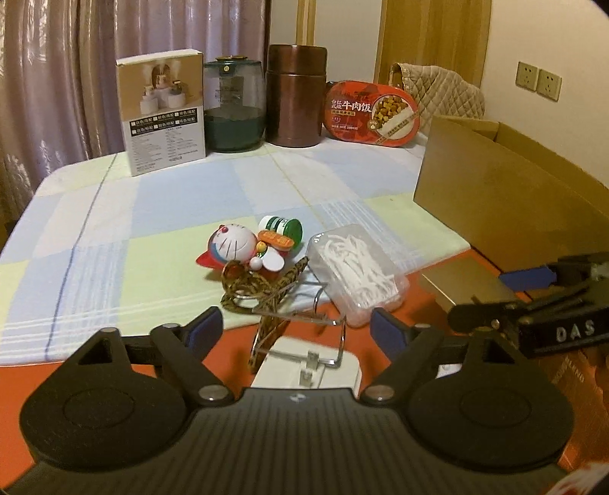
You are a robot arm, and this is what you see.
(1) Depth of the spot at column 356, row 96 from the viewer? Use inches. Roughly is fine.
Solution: 20 in
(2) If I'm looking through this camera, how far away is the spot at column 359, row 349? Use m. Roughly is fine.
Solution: 0.20 m
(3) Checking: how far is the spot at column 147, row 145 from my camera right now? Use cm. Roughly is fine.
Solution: 37 cm
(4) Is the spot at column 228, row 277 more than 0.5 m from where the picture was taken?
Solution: no
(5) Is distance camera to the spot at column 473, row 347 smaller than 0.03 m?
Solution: no
